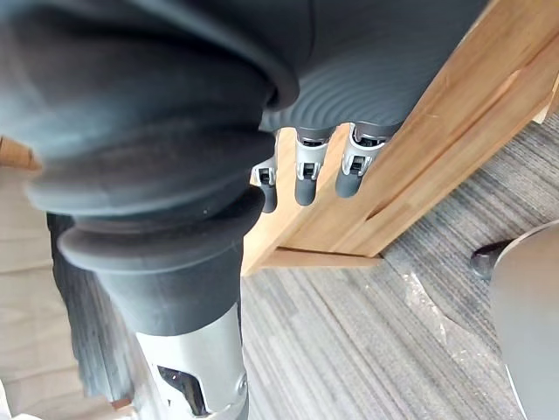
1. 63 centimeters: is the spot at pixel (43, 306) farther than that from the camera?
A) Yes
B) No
A)
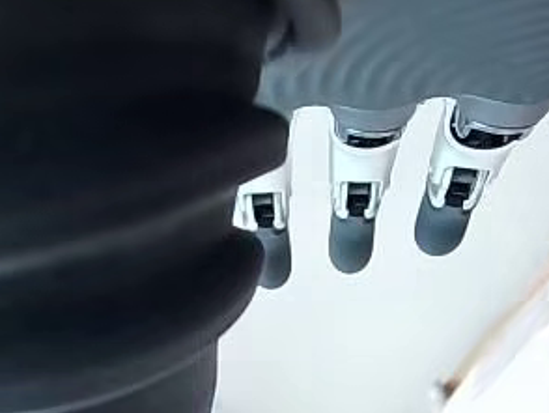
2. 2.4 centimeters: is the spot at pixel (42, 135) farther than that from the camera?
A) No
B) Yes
B)
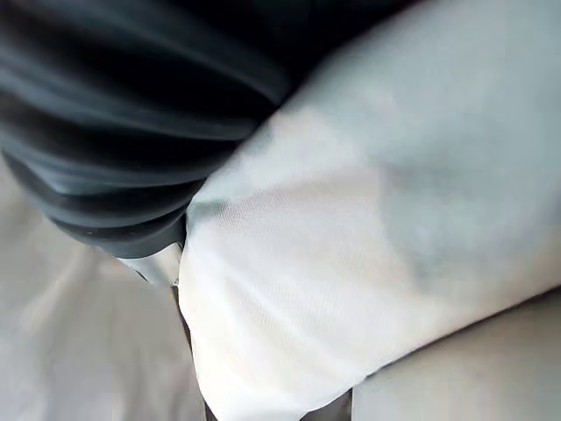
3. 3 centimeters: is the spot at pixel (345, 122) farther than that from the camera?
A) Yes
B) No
A)
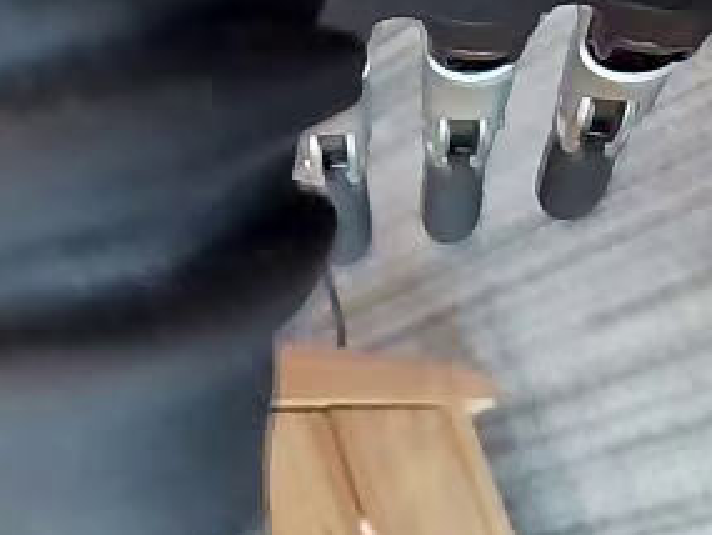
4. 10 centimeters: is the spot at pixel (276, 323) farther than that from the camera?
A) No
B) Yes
A)
